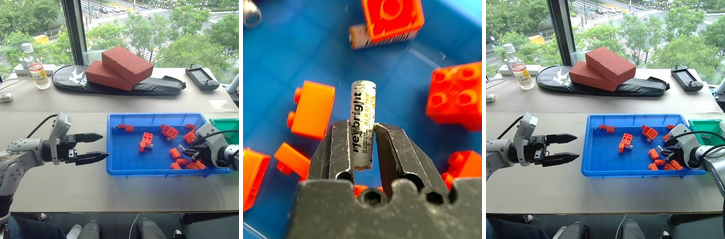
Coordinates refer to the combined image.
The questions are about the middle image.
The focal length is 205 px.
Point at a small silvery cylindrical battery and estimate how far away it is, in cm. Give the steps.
Position in the image: (363, 119)
Edge pixels: (360, 170), (364, 80)
Span in pixels = sqrt((364 - 360)**2 + (170 - 80)**2) = 90 px
True span ~ 4.9 cm
Depth = focal length * true span / span in pixels = 205 * 4.9 / 90 = 11.2 cm
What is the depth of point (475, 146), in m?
0.15
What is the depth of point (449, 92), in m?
0.13
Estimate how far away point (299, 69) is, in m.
0.16
